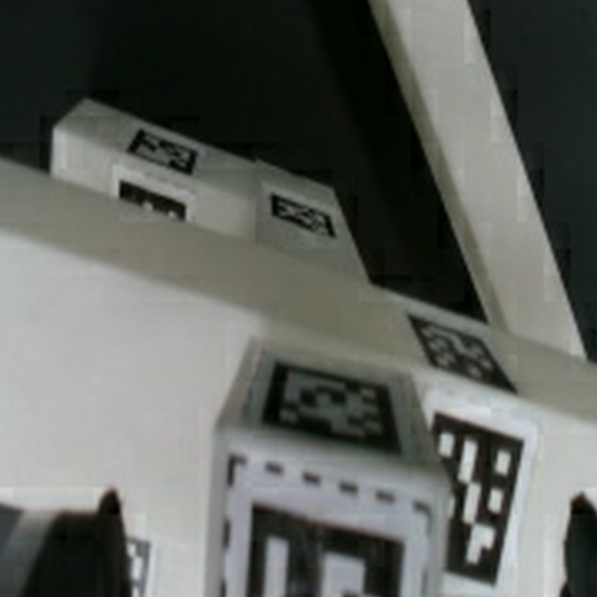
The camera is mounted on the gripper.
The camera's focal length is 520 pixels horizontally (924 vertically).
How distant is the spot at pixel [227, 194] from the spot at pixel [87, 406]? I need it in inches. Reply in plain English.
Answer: The estimated distance from the spot at pixel [227, 194] to the spot at pixel [87, 406] is 2.8 inches.
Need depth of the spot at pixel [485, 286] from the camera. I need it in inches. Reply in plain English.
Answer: Looking through the camera, the spot at pixel [485, 286] is about 7.4 inches away.
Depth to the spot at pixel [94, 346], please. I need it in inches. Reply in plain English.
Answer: The spot at pixel [94, 346] lies at roughly 3.8 inches from the camera.
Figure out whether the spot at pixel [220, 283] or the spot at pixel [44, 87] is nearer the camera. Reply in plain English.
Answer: Of the spot at pixel [44, 87] and the spot at pixel [220, 283], the camera is closer to the spot at pixel [220, 283].
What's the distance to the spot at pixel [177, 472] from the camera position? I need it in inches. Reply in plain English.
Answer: The estimated depth of the spot at pixel [177, 472] from the camera is 4.0 inches.
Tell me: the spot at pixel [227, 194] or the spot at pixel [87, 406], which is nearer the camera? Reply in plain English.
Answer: From the camera's viewpoint, the closer of the spot at pixel [227, 194] and the spot at pixel [87, 406] is the spot at pixel [87, 406].
